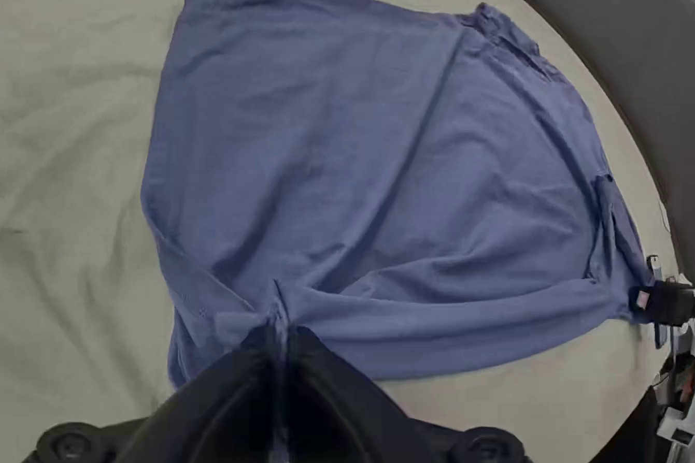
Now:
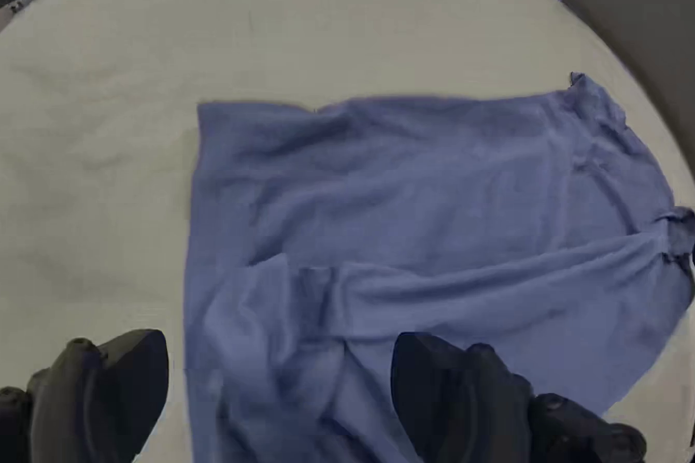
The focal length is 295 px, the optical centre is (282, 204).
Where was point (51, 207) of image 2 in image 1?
[72, 47]
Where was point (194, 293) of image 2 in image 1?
[174, 67]
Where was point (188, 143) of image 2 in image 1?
[177, 11]
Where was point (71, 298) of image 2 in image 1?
[83, 83]
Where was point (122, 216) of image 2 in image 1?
[129, 42]
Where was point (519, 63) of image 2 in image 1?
out of view
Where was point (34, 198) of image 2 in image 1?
[57, 45]
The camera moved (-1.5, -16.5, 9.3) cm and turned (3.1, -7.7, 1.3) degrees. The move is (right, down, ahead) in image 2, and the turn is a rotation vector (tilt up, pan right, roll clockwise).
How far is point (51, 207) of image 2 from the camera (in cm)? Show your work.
Same point in image 1: (72, 47)
Lens distortion: too large to triangulate
Depth ~ 19.9 cm
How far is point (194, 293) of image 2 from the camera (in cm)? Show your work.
Same point in image 1: (174, 67)
Lens distortion: too large to triangulate
Depth ~ 16.7 cm
